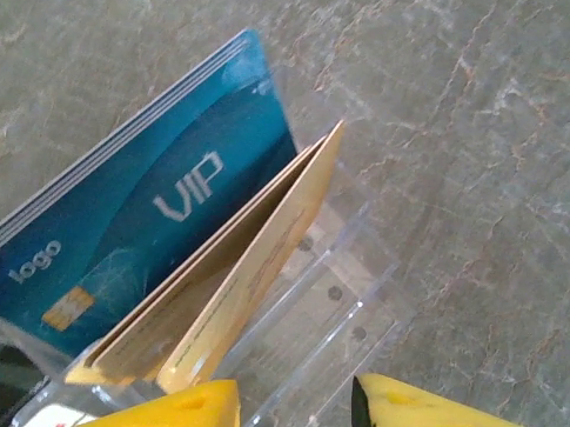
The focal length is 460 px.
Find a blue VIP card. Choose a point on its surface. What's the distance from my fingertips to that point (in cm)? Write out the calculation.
Where the fingertips would meet: at (292, 399), depth ≈ 9.4 cm
Blue VIP card: at (69, 274), depth ≈ 10.9 cm
Forward = object depth - fingertip depth = 10.9 - 9.4 = 1.5 cm
Right of the fingertips ≈ -5.3 cm
Down from the fingertips ≈ -2.4 cm
Straight-line distance = sqrt(forward^2 + right^2 + down^2) = sqrt(1.5^2 + (-5.3)^2 + (-2.4)^2) = 6.0 cm
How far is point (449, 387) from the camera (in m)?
0.220
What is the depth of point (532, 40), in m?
0.272
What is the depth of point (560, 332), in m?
0.236
